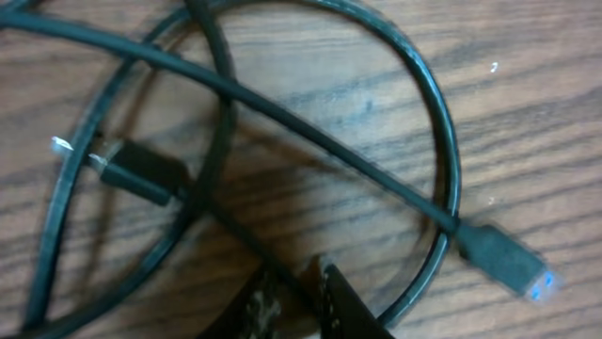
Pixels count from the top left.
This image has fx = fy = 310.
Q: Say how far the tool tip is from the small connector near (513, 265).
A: roughly 6.4 cm
